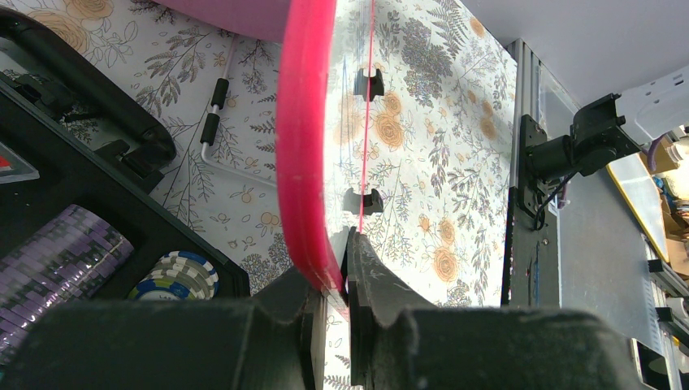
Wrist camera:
What's the distance from my viewpoint to the spot at [378, 126]?
A) 41 cm
B) 86 cm
A
Verify: the spot at [36, 28] has smaller depth from the camera than the spot at [308, 255].
A) Yes
B) No
B
Say which is more distant from the camera: the spot at [23, 270] or the spot at [405, 18].
A) the spot at [23, 270]
B) the spot at [405, 18]
B
Let me know the depth of the spot at [95, 24].
A) 26 cm
B) 17 cm
A
Give me the range from the camera to the spot at [588, 39].
A) 70 cm
B) 112 cm
C) 44 cm
A
What's the distance between the spot at [405, 18] and the spot at [23, 270]?
A) 34 cm
B) 51 cm
B
Length of the straight line joining the spot at [95, 24] and the spot at [378, 126]?
A) 13 cm
B) 28 cm
B
